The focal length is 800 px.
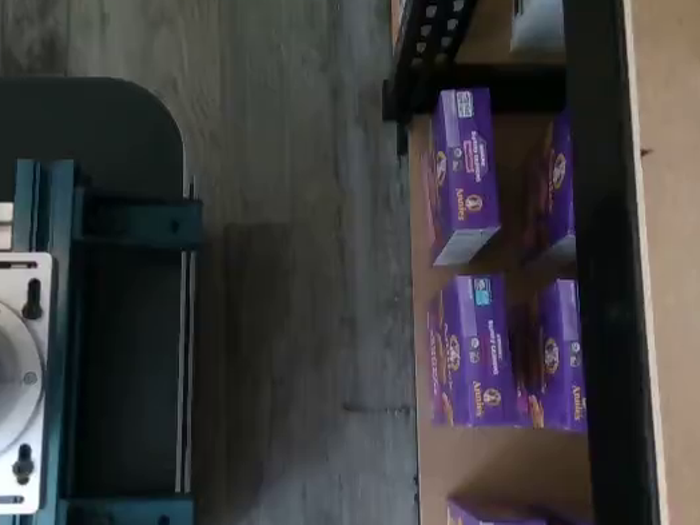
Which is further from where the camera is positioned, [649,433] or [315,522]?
[315,522]

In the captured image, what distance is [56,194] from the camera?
0.616 meters

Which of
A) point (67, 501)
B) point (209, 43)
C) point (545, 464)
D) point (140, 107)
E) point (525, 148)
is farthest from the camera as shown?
point (209, 43)

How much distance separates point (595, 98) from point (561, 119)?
479mm

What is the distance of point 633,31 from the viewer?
0.308 m

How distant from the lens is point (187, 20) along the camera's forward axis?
1.073 metres

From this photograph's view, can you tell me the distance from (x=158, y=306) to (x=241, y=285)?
0.334 meters

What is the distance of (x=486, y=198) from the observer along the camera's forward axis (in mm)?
748

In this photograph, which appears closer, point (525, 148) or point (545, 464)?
point (545, 464)

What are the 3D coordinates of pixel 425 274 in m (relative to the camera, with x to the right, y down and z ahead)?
(0.088, 0.014, 0.937)

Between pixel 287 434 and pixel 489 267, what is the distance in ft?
1.028

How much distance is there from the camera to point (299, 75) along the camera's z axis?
3.486ft

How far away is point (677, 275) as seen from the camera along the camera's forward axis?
289 mm

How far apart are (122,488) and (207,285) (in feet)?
1.286

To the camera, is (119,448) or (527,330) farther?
(527,330)

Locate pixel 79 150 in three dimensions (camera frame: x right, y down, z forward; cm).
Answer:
(-22.7, -9.4, 68.3)

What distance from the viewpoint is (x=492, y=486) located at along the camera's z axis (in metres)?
0.891

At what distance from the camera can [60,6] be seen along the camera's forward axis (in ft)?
3.509

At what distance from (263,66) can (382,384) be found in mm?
440

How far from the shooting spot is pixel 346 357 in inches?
38.95

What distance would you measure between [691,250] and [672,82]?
6.4 centimetres

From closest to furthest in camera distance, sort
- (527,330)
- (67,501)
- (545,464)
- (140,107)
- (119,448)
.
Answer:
(67,501), (119,448), (140,107), (527,330), (545,464)

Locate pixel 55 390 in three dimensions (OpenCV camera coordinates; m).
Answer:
(-0.214, 0.093, 0.585)
